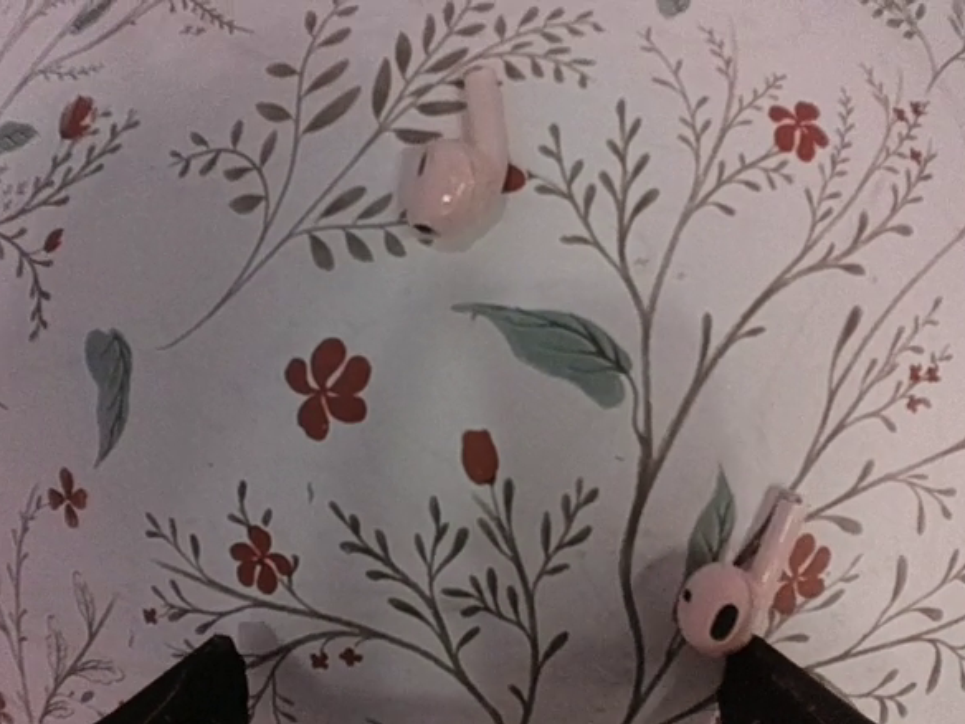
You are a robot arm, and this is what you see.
[request] How much should the claw move across and up or down to aim at the earbud @ (724, 599)?
[reply] Right by 4.3 cm, up by 1.4 cm.
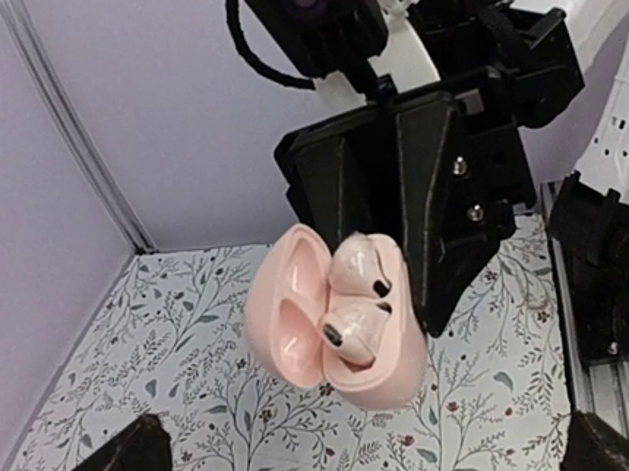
[request] How much should the claw move across and up or down to aim at the earbud @ (356, 262)?
[reply] Left by 0.3 cm, up by 1.6 cm.
